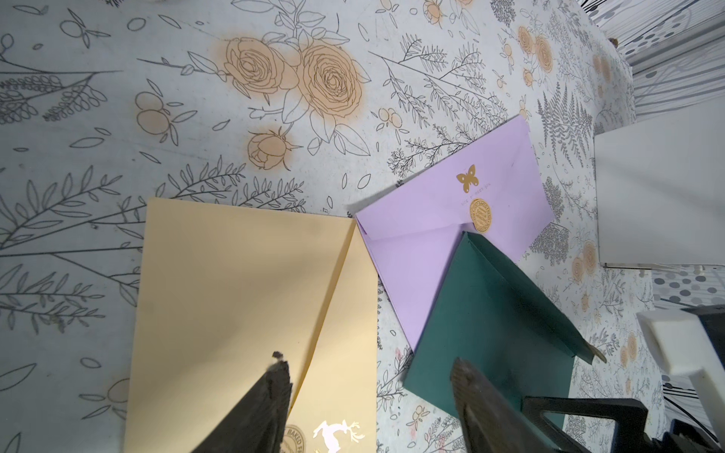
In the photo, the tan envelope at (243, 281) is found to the left of the gripper.
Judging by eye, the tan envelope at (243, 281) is 11.7cm from the camera.
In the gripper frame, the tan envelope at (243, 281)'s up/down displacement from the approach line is 1.5cm up.
